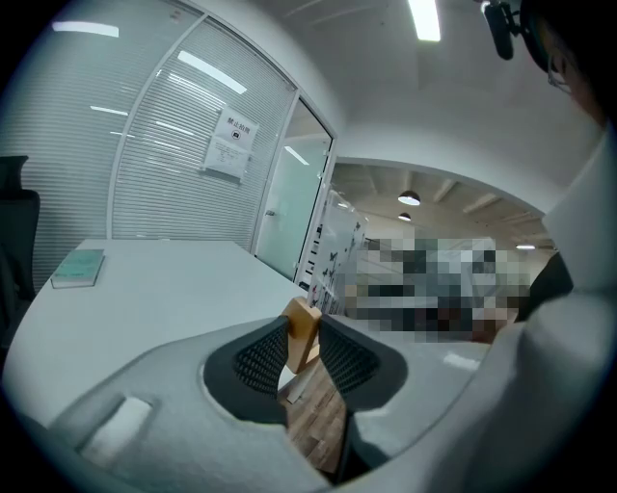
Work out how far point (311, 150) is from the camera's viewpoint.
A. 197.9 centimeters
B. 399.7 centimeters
A
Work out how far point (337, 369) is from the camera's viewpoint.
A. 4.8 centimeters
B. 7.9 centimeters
B
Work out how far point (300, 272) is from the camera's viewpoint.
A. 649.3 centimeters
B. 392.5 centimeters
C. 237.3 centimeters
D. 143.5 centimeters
C
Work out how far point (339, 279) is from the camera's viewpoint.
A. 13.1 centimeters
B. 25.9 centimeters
A
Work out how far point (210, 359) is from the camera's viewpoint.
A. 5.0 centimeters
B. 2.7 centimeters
A
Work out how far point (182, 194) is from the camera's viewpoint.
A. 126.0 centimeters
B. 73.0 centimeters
B
